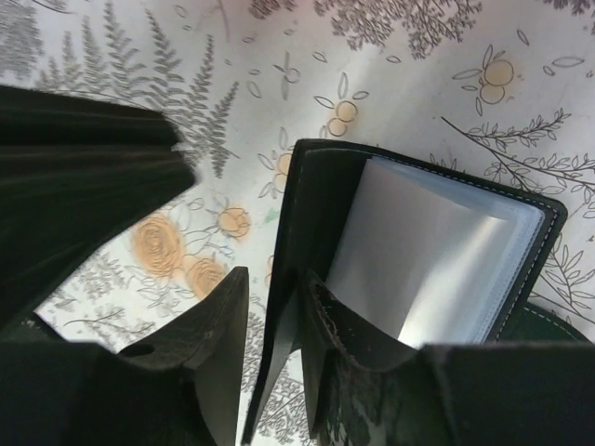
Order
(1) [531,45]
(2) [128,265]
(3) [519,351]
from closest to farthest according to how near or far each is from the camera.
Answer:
(3) [519,351] < (1) [531,45] < (2) [128,265]

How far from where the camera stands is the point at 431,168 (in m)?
0.173

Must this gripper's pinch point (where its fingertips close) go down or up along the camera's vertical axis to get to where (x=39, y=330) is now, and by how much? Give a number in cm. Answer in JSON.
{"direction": "down", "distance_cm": 6.2}

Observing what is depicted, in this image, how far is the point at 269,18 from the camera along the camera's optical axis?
18.8cm

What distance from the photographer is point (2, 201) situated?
6.4 cm

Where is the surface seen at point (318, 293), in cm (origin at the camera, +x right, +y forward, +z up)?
(0.6, 11.3, -2.0)

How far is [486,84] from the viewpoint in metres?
0.161

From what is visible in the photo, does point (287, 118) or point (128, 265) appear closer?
point (287, 118)

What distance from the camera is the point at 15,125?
0.235 feet

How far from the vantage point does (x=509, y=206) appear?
0.155 m

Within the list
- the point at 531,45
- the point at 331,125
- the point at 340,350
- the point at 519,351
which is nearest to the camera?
the point at 519,351

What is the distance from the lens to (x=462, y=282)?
0.163 metres

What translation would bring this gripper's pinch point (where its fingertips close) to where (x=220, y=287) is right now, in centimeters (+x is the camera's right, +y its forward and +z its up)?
(-1.3, -3.1, 0.1)

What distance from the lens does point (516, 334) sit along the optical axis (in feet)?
0.550

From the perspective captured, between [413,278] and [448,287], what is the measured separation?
1.4cm

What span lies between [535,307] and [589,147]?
0.210ft

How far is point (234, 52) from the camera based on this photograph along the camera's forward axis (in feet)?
0.648

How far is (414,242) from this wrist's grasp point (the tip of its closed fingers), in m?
0.060

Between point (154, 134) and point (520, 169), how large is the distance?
14.0 cm

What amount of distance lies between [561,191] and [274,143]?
122 millimetres

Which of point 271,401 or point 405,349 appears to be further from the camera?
point 271,401

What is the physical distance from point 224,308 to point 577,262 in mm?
140

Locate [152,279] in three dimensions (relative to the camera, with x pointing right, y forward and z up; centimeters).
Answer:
(-9.0, 24.2, -3.5)

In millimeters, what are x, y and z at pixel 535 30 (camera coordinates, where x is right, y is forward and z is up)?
(88, 153, 71)

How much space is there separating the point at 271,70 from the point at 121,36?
0.317ft

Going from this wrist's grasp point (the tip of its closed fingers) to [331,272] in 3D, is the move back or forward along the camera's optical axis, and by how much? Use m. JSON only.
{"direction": "forward", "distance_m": 0.036}
